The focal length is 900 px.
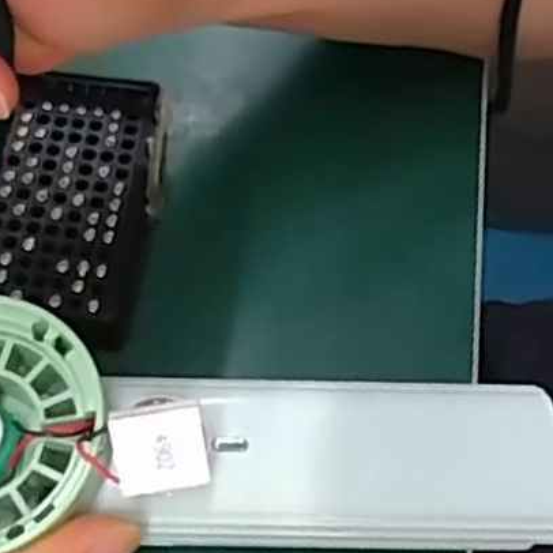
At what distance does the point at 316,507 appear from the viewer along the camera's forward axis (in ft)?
0.727

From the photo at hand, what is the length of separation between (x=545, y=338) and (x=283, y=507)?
0.217m

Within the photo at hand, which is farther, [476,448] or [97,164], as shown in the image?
[97,164]

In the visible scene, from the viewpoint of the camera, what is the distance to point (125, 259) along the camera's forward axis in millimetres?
279

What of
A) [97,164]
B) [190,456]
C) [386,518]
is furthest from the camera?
[97,164]

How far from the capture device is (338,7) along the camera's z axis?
254mm

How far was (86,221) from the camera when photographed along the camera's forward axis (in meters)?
0.281

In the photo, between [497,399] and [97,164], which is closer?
[497,399]

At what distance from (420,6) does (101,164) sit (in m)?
0.114

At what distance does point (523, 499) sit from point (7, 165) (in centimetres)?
18.2

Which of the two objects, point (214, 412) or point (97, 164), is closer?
point (214, 412)

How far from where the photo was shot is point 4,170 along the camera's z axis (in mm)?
286

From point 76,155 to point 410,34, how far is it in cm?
11.8

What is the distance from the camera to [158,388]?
0.756 ft

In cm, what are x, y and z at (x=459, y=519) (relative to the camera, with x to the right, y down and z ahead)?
(4.4, 5.8, 22.5)

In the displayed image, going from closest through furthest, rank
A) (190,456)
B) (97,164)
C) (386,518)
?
(190,456) < (386,518) < (97,164)

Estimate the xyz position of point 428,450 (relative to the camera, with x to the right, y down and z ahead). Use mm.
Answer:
(37, 42, 228)

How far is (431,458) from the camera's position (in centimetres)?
22.8

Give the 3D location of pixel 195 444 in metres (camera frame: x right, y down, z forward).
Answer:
(-0.018, 0.037, 0.203)

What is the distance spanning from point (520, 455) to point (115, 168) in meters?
0.150

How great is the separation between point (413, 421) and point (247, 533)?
49 mm

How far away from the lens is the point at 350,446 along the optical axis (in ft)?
0.746

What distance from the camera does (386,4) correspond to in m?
0.271
